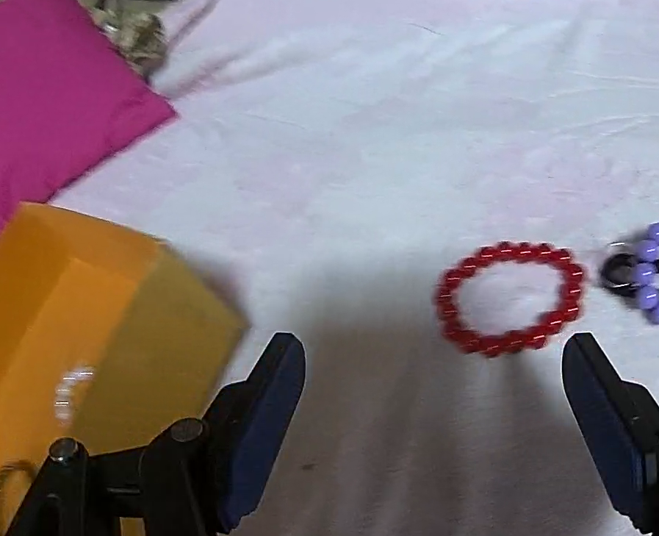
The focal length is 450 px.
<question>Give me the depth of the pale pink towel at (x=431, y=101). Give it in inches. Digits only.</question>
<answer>12.3</answer>
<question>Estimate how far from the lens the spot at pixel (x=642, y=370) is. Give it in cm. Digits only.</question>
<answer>13.7</answer>
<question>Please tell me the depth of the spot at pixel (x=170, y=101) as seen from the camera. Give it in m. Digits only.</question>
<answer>0.560</answer>
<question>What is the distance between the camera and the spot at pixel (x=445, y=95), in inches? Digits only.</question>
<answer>12.2</answer>
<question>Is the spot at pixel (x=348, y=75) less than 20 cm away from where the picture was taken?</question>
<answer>No</answer>
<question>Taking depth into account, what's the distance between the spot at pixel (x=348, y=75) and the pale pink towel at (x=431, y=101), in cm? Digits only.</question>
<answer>12.1</answer>
